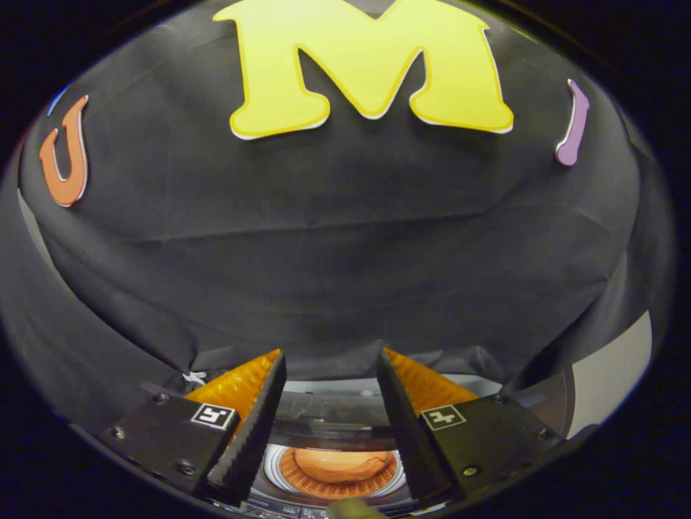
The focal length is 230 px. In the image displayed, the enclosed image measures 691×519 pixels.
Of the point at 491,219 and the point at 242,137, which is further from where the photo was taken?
the point at 491,219

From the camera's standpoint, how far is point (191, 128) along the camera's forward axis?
21.7 cm

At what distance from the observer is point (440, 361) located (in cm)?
99.2

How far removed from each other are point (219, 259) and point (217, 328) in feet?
1.275

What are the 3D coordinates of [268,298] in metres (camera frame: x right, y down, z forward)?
(-0.185, 0.107, 0.534)

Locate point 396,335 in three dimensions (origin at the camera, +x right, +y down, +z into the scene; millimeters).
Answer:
(185, 308, 770)

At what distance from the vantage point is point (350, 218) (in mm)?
368

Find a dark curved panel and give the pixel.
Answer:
[330, 418]

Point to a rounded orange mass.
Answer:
[341,461]

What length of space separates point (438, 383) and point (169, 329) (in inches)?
37.34

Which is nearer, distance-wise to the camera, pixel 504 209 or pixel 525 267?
pixel 504 209

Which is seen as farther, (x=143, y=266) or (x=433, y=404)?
(x=143, y=266)

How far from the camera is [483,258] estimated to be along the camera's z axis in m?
0.470

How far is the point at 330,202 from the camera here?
34.1 centimetres

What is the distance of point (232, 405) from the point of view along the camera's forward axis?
73 millimetres

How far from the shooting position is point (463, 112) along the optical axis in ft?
0.704

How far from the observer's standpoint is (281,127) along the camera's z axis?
0.234 metres

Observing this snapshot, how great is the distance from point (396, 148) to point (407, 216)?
0.136 m

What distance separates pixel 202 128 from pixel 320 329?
65.1 centimetres
